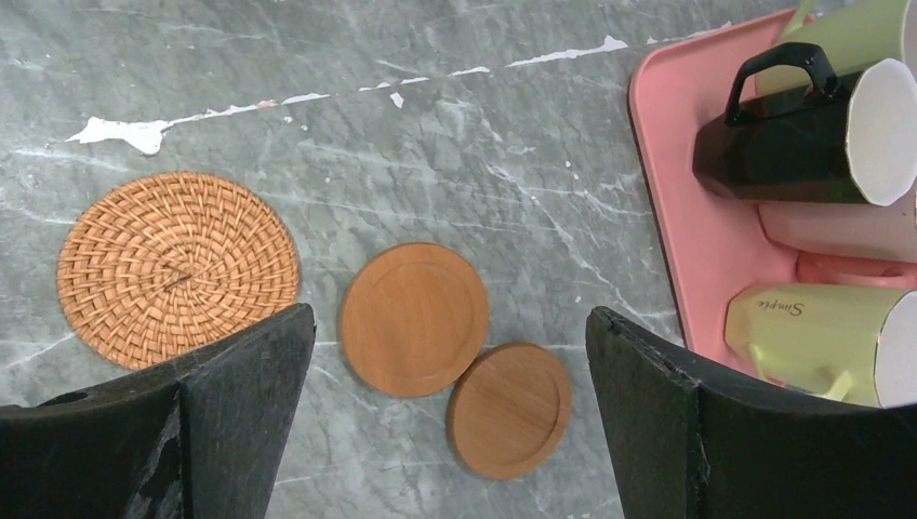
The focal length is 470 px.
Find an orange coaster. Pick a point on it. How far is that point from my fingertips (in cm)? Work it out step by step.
Where the fingertips would meet: at (448, 316), depth ≈ 14.9 cm
Orange coaster: at (415, 313), depth ≈ 27.2 cm
Forward = object depth − fingertip depth = 27.2 − 14.9 = 12.3 cm
Right of the fingertips ≈ -2.4 cm
Down from the fingertips ≈ 1.3 cm
Straight-line distance = √(forward² + right² + down²) = √(12.3² + (-2.4)² + 1.3²) = 12.6 cm
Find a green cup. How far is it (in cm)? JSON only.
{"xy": [864, 32], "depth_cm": 30.4}
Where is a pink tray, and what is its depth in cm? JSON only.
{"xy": [723, 258], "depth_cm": 38.4}
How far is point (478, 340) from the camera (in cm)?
28.9
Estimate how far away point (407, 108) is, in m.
0.267
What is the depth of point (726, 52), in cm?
36.7
